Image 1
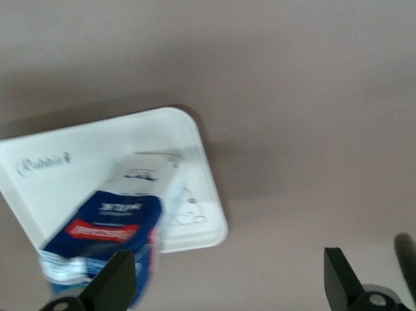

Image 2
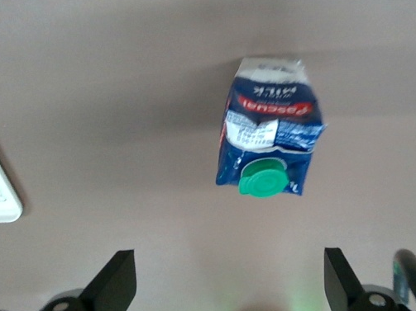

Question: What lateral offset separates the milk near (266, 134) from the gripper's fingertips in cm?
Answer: Right 2.1cm

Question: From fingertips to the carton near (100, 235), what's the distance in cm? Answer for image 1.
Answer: About 15.6cm

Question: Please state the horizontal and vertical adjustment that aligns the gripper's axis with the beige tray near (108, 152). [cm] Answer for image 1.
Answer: Left 17.7cm, then up 0.8cm

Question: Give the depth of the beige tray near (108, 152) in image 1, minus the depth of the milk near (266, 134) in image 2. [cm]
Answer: 21.9cm

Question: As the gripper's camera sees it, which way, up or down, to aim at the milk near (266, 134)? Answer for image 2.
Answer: Up

